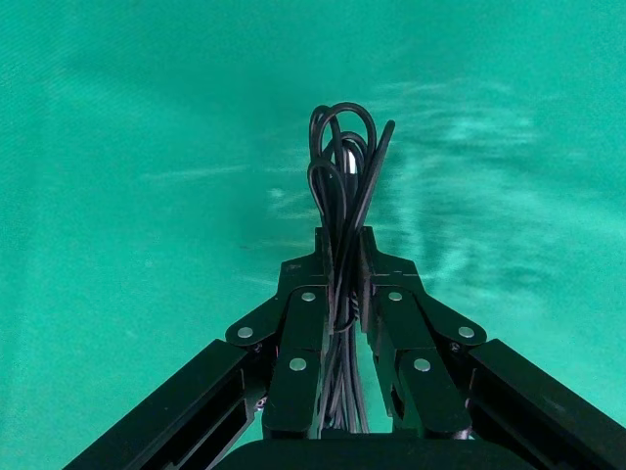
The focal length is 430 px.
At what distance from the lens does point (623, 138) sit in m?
0.18

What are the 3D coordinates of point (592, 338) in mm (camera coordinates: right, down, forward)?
(127, 47, 190)

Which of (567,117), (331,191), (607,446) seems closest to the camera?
(607,446)

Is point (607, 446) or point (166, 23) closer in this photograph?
point (607, 446)

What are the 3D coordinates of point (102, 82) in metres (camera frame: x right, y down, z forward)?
(-0.079, -0.057, 0.162)

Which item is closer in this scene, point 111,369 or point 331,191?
point 331,191

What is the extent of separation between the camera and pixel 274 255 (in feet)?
0.58

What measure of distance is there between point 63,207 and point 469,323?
0.505ft

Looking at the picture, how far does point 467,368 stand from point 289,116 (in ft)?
0.38

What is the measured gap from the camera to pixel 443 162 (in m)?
0.17

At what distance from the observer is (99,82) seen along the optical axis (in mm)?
162

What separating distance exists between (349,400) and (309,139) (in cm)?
9.7

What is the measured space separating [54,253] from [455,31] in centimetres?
18.2

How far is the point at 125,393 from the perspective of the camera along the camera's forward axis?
18.0 cm

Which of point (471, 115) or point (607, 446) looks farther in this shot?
point (471, 115)

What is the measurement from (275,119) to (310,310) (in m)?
0.09

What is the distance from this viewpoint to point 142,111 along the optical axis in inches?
6.47

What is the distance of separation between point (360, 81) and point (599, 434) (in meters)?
0.14

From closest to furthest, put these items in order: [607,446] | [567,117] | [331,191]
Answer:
[607,446], [331,191], [567,117]

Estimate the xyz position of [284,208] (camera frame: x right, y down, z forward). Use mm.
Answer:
(-12, -11, 173)

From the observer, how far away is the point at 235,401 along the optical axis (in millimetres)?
92

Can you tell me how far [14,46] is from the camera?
15.7cm

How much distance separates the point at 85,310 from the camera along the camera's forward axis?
17.5cm
